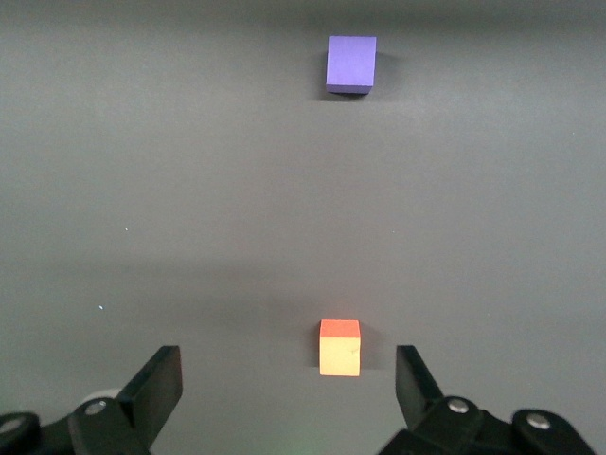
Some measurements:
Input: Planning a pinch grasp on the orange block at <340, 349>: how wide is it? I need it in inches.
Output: around 2.4 inches
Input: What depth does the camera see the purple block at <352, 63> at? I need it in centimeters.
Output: around 47.0 centimeters
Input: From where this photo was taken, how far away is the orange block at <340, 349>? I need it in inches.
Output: around 21.4 inches
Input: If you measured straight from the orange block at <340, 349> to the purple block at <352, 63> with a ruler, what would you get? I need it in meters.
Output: around 0.398 meters
